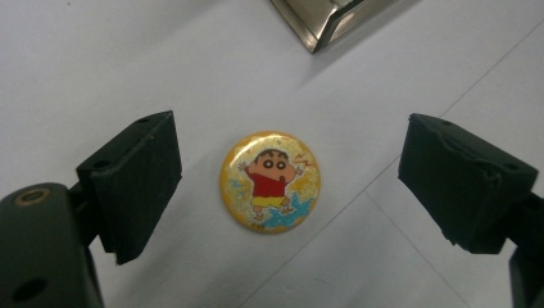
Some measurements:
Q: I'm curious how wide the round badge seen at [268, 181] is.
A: about 4.2 cm
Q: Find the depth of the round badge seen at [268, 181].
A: about 11.9 cm
